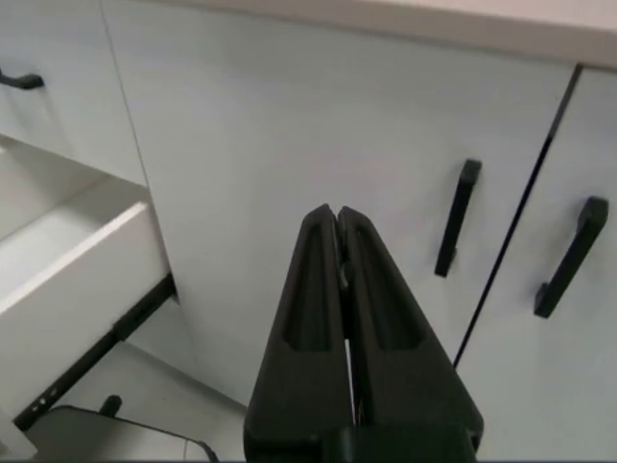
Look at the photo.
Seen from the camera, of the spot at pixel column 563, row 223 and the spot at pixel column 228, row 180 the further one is the spot at pixel column 228, row 180.
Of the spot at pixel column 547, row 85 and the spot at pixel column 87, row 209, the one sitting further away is the spot at pixel column 87, row 209.
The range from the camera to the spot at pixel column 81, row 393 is 822 mm.
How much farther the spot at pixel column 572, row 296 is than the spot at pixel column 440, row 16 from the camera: 78 mm.
